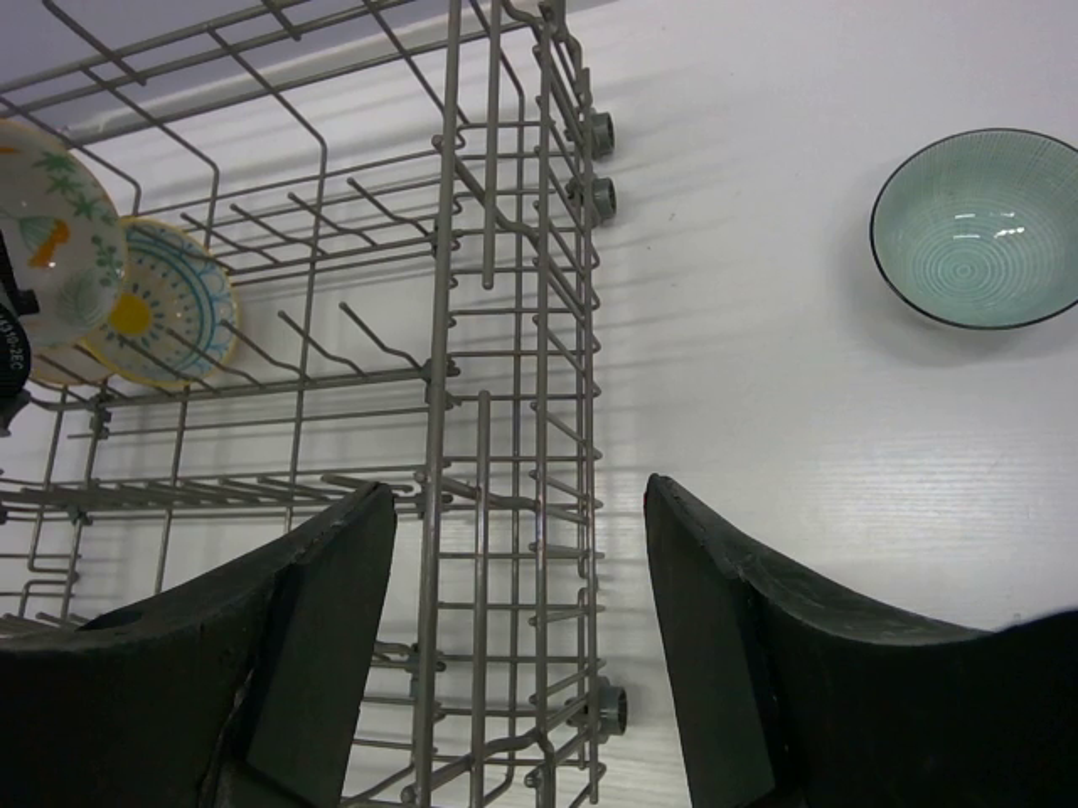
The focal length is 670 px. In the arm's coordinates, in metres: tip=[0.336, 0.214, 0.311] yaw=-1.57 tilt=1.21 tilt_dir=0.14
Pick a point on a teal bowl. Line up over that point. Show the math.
Teal bowl: at (974, 217)
Going straight down, the gripper lands at: (688, 572)
Gap right in the image: about 0.175 m
Gap up in the image: about 0.183 m
Image right, in the arm's axes = (cos(yaw), sin(yaw)) = (cos(-1.57), sin(-1.57)) = (0.001, -1.000)
Image up, in the arm's axes = (-sin(yaw), cos(yaw)) = (1.000, 0.001)
Move = gap right * image right + gap up * image up = 0.175 * (0.001, -1.000) + 0.183 * (1.000, 0.001) = (0.183, -0.175) m
Target = tip + move = (0.336, 0.214) + (0.183, -0.175) = (0.519, 0.039) m
Length of the move = sqrt(0.183^2 + (-0.175)^2) = 0.253 m
Lined up before the move (within 0.02 m)? 0.253 >= 0.02, so no
